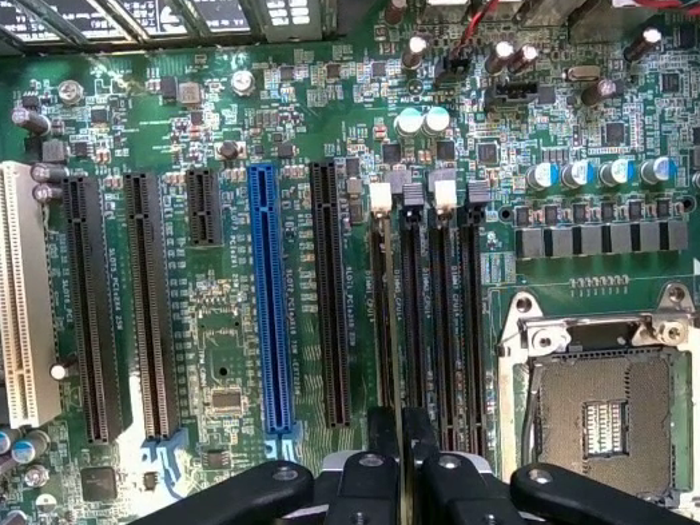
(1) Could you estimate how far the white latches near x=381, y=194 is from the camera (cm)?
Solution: 16.7 cm.
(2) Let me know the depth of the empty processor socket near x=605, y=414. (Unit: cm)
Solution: 18.6 cm.
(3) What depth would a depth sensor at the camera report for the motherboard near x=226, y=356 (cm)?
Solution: 18.5 cm.
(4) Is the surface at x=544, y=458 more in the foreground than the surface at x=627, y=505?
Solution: No.
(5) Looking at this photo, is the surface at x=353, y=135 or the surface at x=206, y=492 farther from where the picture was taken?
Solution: The surface at x=353, y=135.
